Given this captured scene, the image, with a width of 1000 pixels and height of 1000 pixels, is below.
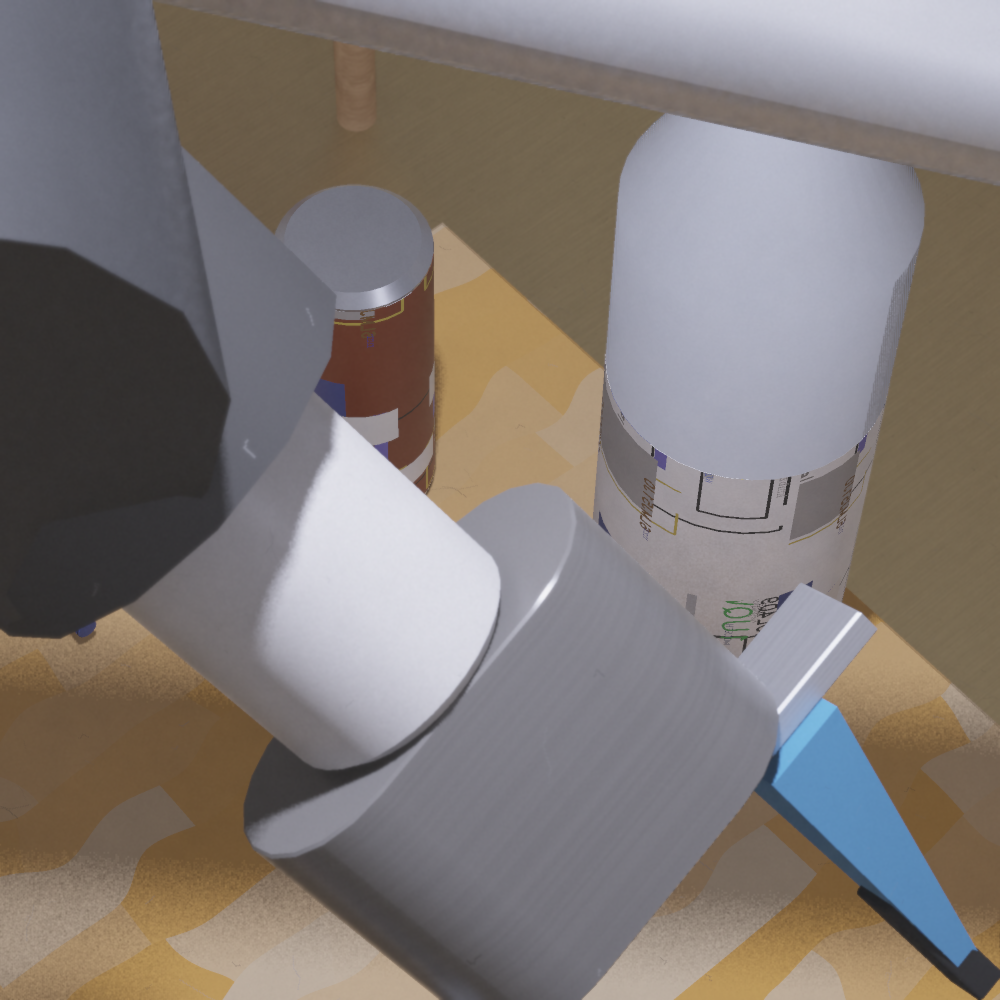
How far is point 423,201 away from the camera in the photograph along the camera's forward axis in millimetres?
1968

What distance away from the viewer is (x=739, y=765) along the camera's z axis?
51.4 cm

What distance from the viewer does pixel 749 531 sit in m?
0.886

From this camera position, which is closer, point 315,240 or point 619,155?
point 315,240

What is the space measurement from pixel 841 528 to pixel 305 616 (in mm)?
464

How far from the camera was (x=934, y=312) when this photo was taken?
1.921m

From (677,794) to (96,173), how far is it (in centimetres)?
17.0

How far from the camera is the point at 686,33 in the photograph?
53.3 centimetres

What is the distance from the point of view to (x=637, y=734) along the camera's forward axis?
0.503 meters

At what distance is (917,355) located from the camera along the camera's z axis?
1901mm

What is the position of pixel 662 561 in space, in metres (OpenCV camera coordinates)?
(0.052, 0.020, 0.913)

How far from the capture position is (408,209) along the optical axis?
947 millimetres

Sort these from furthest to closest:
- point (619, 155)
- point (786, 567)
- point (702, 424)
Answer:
point (619, 155), point (786, 567), point (702, 424)

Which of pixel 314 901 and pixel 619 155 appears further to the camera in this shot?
pixel 619 155

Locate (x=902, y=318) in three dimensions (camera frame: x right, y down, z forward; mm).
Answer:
(118, -53, 842)

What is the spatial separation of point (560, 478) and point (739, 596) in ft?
0.487

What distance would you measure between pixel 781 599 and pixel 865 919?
115 mm

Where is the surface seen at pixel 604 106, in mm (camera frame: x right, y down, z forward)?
(74, -277, 2019)

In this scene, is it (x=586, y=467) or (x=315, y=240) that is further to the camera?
(x=586, y=467)

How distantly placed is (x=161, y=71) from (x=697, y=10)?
0.123m

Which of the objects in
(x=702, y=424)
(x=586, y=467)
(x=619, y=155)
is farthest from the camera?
(x=619, y=155)

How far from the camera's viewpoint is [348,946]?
944mm

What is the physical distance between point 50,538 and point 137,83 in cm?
7.1
